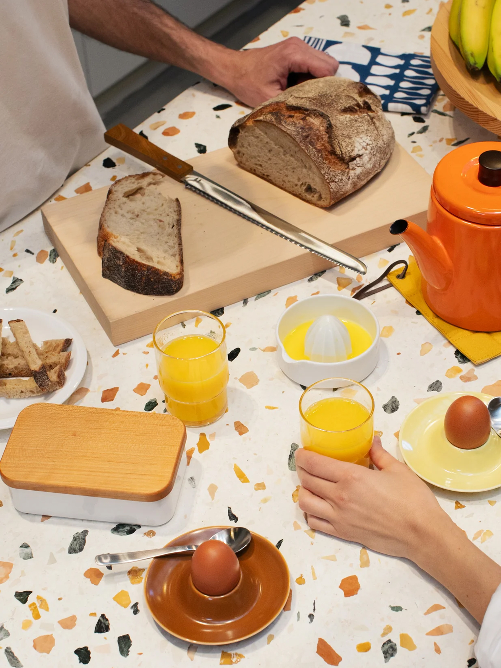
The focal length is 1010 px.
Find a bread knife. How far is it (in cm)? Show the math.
Location: (224, 196)
Opposite edges: (106, 131), (365, 272)
Apparent size = √((365 - 106)² + (272 - 131)²) = 295 px
Real size ≈ 32.4 cm
Distance = focal length × real size / apparent size = 1010 × 32.4 / 295 = 110.9 cm
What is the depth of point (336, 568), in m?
0.838
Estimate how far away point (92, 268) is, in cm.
105.0
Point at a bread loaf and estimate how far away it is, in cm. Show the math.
Location: (315, 139)
Opposite edges: (230, 148), (393, 131)
Apparent size = √((393 - 230)² + (148 - 131)²) = 164 px
Real size ≈ 17.9 cm
Distance = focal length × real size / apparent size = 1010 × 17.9 / 164 = 110.2 cm
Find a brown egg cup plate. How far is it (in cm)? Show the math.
Location: (218, 609)
Opposite edges: (147, 602), (288, 585)
Apparent size = √((288 - 147)² + (602 - 585)²) = 142 px
Real size ≈ 11.4 cm
Distance = focal length × real size / apparent size = 1010 × 11.4 / 142 = 81.1 cm
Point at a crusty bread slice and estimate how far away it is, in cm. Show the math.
Location: (141, 235)
Opposite edges: (132, 175), (150, 293)
Apparent size = √((150 - 132)² + (293 - 175)²) = 119 px
Real size ≈ 12.5 cm
Distance = focal length × real size / apparent size = 1010 × 12.5 / 119 = 106.1 cm
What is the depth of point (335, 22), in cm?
139.8
